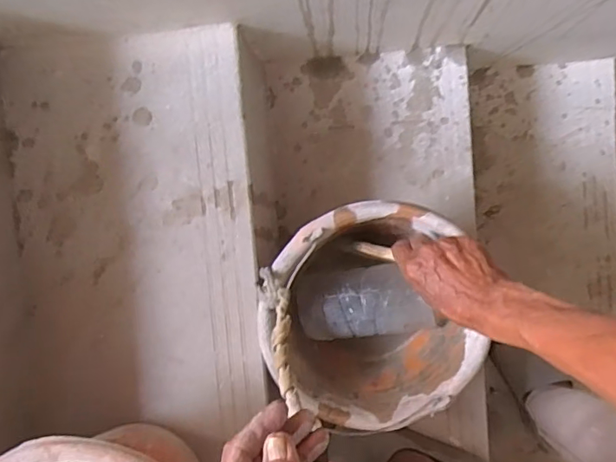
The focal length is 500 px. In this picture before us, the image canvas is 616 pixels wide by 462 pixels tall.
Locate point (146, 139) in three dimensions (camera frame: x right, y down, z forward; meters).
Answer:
(-0.180, -0.102, 0.556)

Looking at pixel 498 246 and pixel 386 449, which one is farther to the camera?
pixel 498 246

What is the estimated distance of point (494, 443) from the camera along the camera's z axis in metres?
0.903

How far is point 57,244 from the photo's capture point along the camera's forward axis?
22.58 inches

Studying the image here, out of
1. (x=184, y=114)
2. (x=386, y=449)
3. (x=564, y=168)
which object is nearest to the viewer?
(x=184, y=114)

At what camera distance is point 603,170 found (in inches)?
33.25

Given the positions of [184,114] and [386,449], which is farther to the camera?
[386,449]

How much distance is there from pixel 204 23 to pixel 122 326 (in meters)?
0.353

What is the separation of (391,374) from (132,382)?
12.29 inches

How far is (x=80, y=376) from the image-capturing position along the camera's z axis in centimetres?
57.9

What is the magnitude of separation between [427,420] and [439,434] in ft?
0.084

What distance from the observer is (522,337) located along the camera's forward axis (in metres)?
0.410

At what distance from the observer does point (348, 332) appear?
62.3 centimetres

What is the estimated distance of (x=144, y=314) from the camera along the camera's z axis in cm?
58.1

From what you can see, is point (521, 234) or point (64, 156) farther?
point (521, 234)

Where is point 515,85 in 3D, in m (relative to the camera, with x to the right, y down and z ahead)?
(0.344, -0.242, 0.839)

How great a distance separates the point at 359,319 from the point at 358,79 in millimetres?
332

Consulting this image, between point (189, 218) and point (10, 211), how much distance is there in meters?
0.200

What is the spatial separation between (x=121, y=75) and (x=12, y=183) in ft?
0.571

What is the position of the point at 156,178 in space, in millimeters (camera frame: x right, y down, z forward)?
(-170, -58, 560)

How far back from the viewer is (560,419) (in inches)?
26.83

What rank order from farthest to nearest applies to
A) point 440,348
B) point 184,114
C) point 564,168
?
1. point 564,168
2. point 440,348
3. point 184,114

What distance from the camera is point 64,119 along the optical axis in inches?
21.87
